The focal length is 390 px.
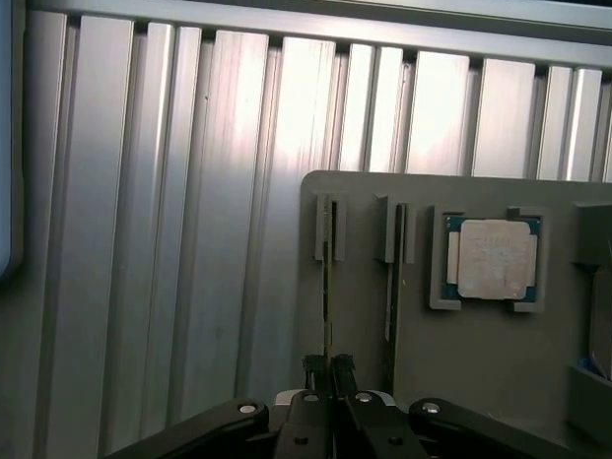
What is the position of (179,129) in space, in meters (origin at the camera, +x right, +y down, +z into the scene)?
(-0.074, -0.059, 0.229)

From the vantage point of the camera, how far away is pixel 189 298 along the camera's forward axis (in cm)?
22.8

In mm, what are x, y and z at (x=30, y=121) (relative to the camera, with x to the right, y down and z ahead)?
(-162, -63, 227)

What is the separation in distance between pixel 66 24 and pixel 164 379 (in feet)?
0.71

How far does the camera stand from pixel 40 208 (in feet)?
0.75

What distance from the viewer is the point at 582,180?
9.01 inches

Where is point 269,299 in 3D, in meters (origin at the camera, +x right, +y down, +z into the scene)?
(-0.021, 0.042, 0.228)

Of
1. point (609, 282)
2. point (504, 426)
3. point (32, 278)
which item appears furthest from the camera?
point (32, 278)

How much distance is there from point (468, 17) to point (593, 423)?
237 millimetres

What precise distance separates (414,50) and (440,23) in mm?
22

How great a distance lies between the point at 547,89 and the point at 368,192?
0.410ft

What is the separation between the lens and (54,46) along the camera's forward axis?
8.98 inches

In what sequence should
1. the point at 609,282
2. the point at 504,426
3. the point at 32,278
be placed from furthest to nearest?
the point at 32,278 → the point at 609,282 → the point at 504,426

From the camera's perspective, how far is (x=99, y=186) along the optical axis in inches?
8.98

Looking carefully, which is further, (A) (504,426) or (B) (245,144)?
(B) (245,144)

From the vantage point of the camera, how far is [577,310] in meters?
0.22

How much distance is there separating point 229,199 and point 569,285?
20.5 centimetres

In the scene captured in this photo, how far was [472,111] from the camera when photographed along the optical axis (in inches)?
9.07

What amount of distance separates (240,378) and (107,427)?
86mm

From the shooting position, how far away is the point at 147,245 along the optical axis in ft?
0.75

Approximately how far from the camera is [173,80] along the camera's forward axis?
0.23 metres

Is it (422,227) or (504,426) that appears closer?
(504,426)
